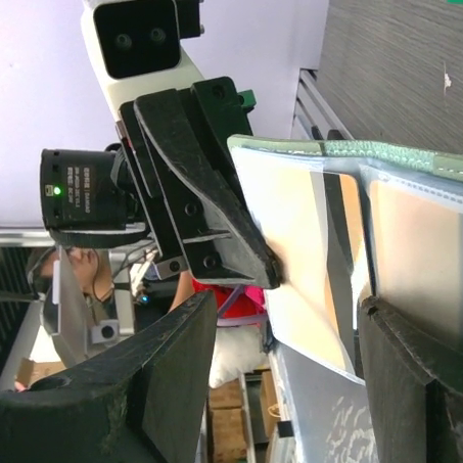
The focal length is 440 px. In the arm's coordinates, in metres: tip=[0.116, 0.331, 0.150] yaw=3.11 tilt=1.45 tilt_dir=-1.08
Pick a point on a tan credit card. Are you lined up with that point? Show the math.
Tan credit card: at (302, 245)
Spot straight below the gripper: (340, 304)
Offset right in the image ≈ -0.008 m
Offset up in the image ≈ 0.022 m
Image right, in the arm's axes = (cos(yaw), sin(yaw)) = (cos(3.11), sin(3.11)) = (-1.000, 0.032)
Image up, in the arm's axes = (-sin(yaw), cos(yaw)) = (-0.032, -1.000)
Move = offset right × image right + offset up × image up = -0.008 × (-1.000, 0.032) + 0.022 × (-0.032, -1.000) = (0.007, -0.022) m
Target = tip + move = (0.116, 0.331) + (0.007, -0.022) = (0.123, 0.309) m
Length of the move = √(0.007² + (-0.022)²) = 0.023 m
Lined up (within 0.02 m)? 0.023 ≥ 0.02, so no
